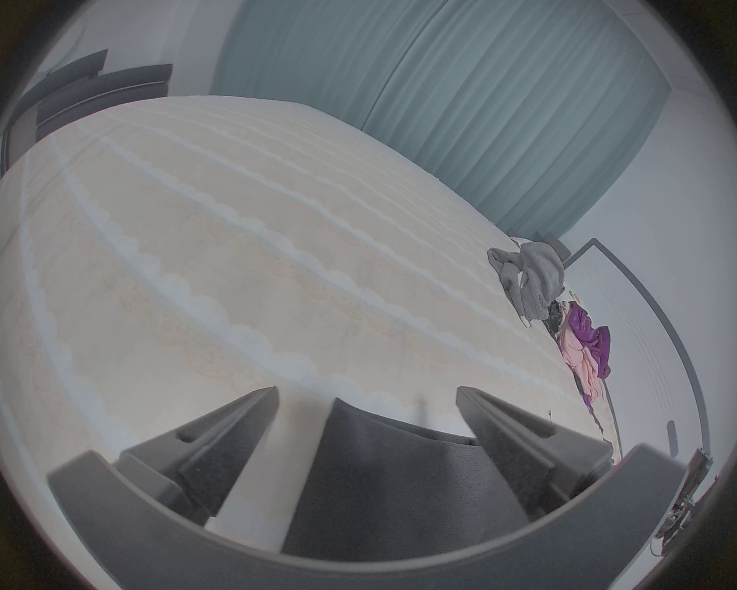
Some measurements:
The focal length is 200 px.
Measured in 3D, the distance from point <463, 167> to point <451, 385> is 58.4 inches.
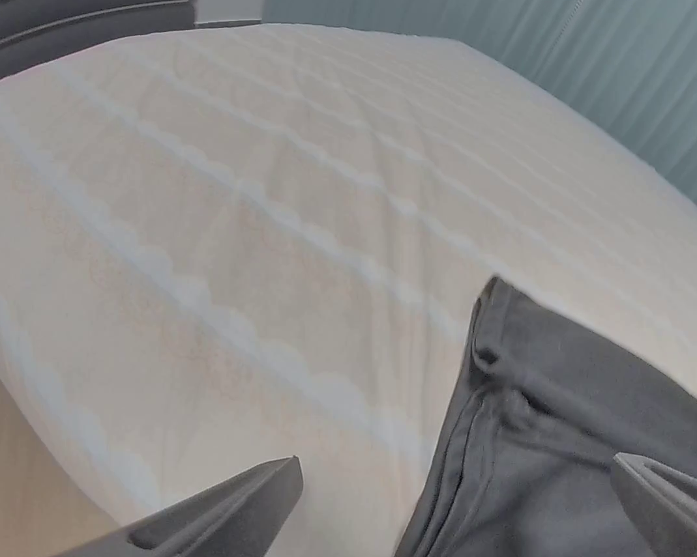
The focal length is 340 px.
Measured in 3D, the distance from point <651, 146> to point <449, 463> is 68.0 inches.
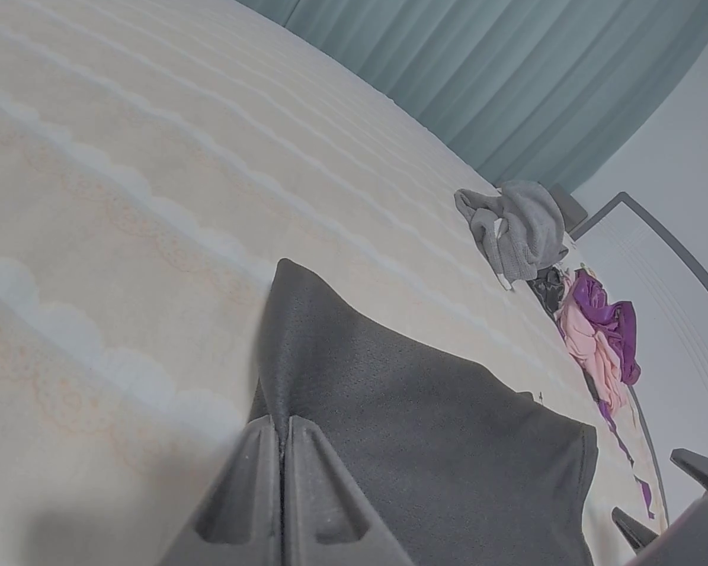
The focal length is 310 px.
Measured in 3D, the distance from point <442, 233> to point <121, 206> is 13.1 inches.
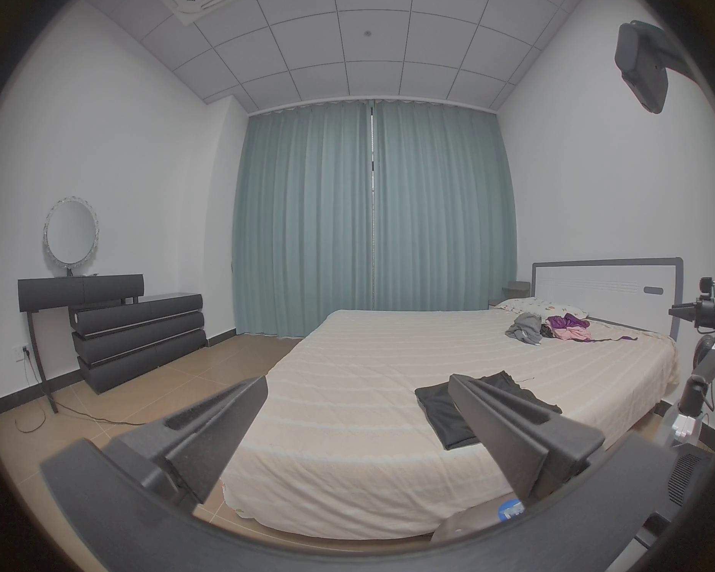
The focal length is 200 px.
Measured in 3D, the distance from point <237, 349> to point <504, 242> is 120.7 inches.
